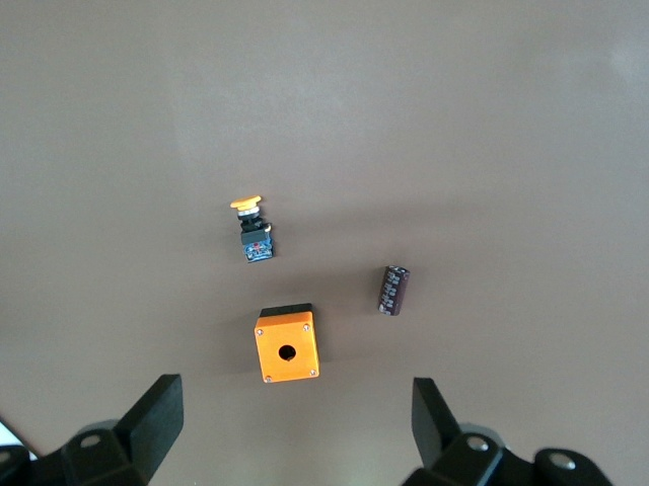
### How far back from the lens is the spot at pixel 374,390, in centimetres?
Somewhere near 58.0 centimetres.

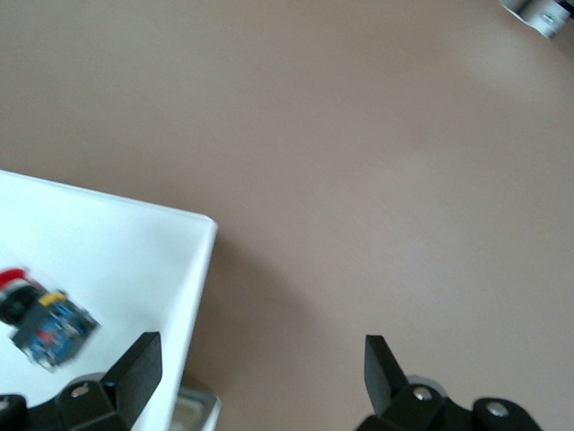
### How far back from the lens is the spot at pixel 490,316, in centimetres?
Somewhere near 38.4 centimetres.

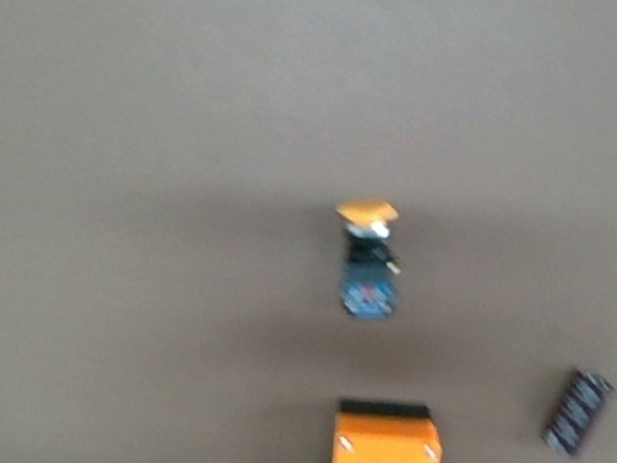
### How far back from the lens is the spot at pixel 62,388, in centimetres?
Somewhere near 54.0 centimetres.

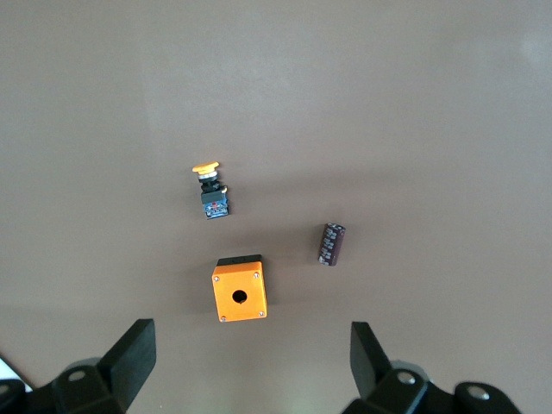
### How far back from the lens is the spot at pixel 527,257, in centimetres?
Somewhere near 55.5 centimetres.

